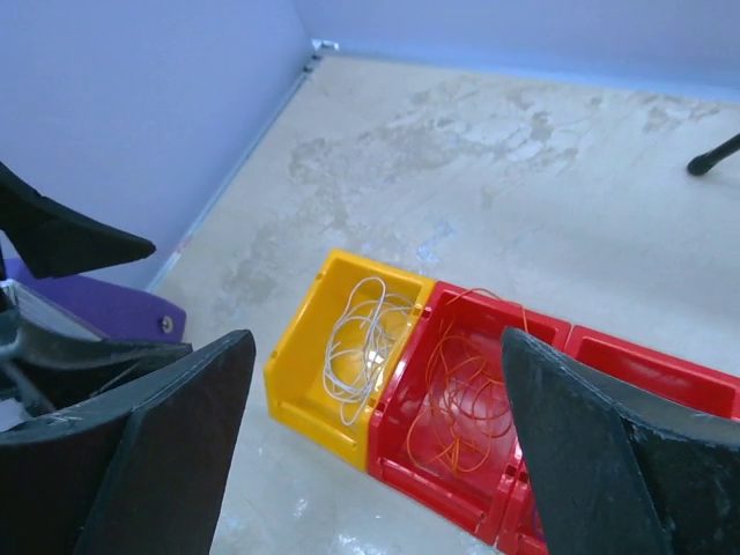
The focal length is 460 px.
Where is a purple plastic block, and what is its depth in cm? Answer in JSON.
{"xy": [124, 312], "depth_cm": 51.4}
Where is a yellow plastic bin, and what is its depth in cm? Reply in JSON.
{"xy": [298, 401], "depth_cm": 47.1}
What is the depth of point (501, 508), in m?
0.328
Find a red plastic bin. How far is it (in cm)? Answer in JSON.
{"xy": [468, 496], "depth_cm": 37.5}
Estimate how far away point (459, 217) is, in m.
0.530
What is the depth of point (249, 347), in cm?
14.7
